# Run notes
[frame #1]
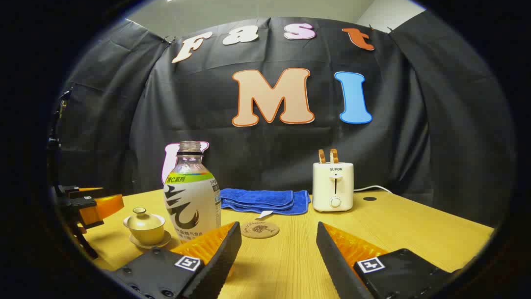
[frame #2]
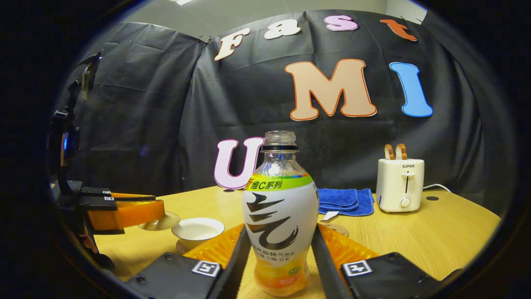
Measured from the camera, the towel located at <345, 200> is 42.2 cm away.
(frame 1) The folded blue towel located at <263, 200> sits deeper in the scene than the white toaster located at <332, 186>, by 13.6 cm.
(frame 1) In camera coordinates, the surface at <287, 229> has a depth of 33.9 cm.
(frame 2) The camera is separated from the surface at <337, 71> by 57.0 cm.
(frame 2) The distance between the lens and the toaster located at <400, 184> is 27.9 cm.
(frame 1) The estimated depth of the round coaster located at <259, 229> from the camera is 34.4 cm.
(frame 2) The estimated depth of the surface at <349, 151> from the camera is 57.2 cm.
